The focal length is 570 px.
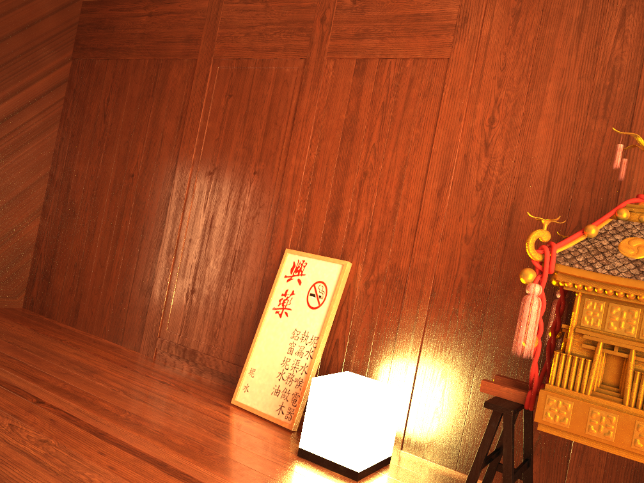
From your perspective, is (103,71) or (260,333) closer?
(260,333)

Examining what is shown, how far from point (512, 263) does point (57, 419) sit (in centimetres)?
189

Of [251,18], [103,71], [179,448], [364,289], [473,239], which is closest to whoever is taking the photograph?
[179,448]

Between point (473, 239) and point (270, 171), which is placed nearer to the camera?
point (473, 239)

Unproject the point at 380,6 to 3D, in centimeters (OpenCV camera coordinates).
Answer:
(29, -116, 278)

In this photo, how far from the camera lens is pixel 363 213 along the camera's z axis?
2719 millimetres

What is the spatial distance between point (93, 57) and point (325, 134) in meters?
2.05

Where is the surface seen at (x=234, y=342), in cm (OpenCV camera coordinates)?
(-47, 54, 308)

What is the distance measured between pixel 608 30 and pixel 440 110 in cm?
75

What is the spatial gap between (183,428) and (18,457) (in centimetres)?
63

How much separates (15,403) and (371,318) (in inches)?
59.1

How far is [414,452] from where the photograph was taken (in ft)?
8.06

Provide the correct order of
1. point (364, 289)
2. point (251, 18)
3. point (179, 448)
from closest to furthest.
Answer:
point (179, 448), point (364, 289), point (251, 18)

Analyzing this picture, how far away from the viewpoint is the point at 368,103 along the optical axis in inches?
109

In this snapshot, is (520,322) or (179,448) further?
(179,448)

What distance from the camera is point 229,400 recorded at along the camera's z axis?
9.30 ft

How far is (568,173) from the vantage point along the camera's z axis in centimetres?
222

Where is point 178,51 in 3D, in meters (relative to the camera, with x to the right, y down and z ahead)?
(-0.88, -1.17, 3.54)

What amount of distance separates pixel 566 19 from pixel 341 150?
1.16 metres

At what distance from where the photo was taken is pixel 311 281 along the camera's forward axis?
2759mm

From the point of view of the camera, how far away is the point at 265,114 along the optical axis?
3126 mm

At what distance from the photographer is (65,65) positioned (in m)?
4.11

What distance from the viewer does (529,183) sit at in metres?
2.30
